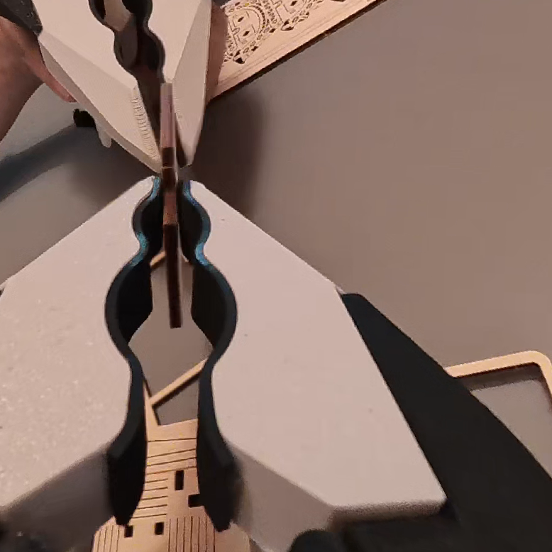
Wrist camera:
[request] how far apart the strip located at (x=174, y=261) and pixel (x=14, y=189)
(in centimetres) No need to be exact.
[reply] 25
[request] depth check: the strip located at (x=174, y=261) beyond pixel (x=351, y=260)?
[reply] No
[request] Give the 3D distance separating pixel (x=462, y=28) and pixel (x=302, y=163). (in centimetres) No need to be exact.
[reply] 8
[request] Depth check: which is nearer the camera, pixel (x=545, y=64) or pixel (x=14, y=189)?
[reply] pixel (x=545, y=64)
